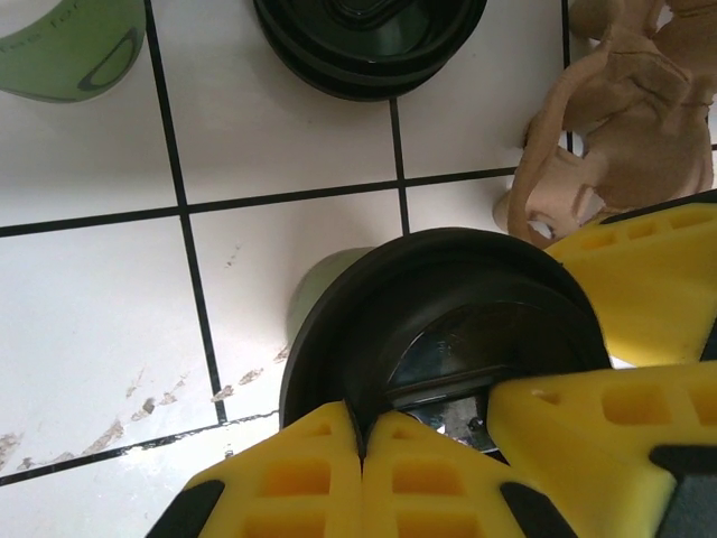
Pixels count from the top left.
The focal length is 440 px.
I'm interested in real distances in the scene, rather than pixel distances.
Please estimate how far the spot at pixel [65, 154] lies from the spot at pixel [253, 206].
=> 7.4 centimeters
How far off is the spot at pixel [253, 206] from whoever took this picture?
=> 19.5 centimeters
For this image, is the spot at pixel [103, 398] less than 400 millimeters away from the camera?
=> yes
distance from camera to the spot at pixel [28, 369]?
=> 17.8 centimeters
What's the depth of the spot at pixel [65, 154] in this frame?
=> 17.1 centimeters
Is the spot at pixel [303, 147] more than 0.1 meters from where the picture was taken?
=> yes
